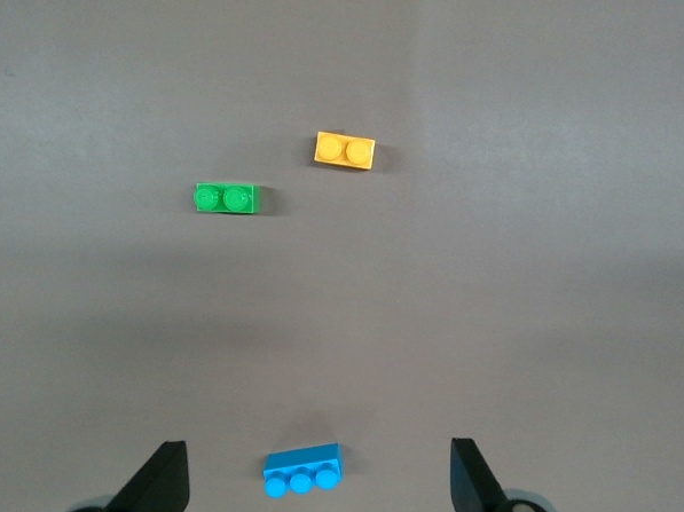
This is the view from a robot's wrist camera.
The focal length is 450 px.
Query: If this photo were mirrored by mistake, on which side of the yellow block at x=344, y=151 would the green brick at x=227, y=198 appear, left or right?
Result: right
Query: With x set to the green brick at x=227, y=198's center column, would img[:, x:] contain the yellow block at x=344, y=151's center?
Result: yes
